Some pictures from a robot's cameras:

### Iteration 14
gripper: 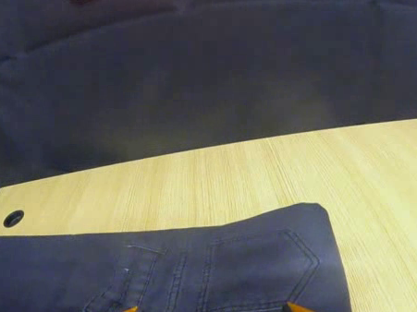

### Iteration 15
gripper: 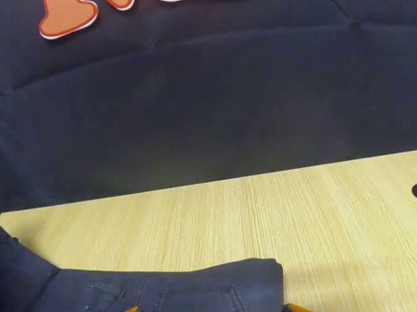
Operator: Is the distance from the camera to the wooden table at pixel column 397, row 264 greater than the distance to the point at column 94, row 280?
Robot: no
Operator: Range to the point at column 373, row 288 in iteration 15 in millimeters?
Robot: The camera is 261 mm from the point at column 373, row 288 in iteration 15.
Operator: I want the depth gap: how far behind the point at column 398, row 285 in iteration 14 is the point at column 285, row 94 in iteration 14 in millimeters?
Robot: By about 258 mm.
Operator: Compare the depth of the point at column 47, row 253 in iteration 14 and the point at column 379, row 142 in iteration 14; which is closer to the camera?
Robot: The point at column 47, row 253 in iteration 14 is in front.
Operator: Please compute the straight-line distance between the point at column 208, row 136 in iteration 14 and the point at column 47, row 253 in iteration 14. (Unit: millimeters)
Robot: About 360 mm.
